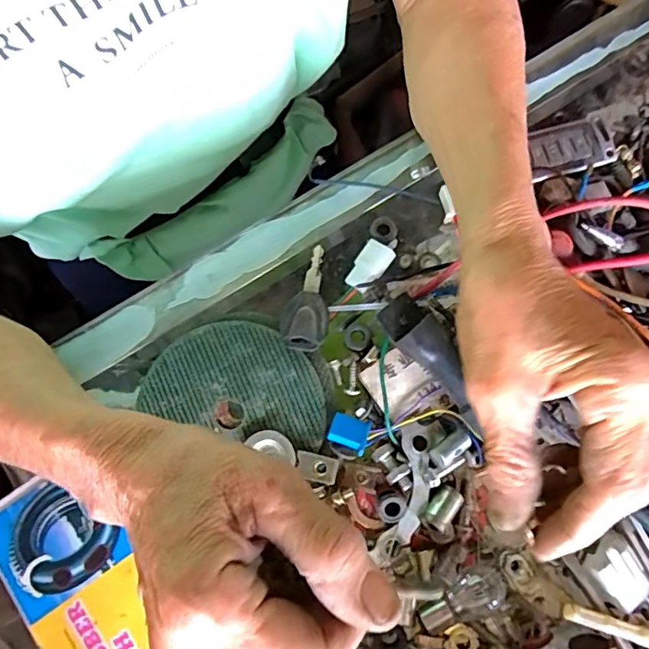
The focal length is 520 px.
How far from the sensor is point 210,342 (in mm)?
299

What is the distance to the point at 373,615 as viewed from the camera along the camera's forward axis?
0.16m

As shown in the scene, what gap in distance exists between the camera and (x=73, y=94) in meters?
0.25

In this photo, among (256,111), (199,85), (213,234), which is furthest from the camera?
(213,234)

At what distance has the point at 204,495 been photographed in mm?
179

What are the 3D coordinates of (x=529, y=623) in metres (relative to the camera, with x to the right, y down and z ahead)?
(0.105, 0.153, 0.266)

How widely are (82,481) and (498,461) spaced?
17.3cm

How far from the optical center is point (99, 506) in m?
0.22

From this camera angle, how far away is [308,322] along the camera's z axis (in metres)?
0.30

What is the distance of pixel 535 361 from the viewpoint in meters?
0.20

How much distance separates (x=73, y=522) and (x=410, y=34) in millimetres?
342

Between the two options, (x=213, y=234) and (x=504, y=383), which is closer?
(x=504, y=383)

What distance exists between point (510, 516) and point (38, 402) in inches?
8.29

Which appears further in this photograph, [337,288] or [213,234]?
[213,234]

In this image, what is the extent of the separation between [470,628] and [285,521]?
0.16 meters

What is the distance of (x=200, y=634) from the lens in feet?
0.51

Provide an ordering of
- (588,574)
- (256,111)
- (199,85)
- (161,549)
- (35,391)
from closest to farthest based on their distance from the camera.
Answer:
(161,549)
(35,391)
(588,574)
(199,85)
(256,111)

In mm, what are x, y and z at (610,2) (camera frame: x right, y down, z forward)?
(574, -646, 1048)

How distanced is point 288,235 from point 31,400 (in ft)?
0.54

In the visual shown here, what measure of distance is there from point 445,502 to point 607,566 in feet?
0.28

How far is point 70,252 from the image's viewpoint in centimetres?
41.5

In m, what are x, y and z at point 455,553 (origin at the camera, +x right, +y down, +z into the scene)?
(0.069, 0.120, 0.273)
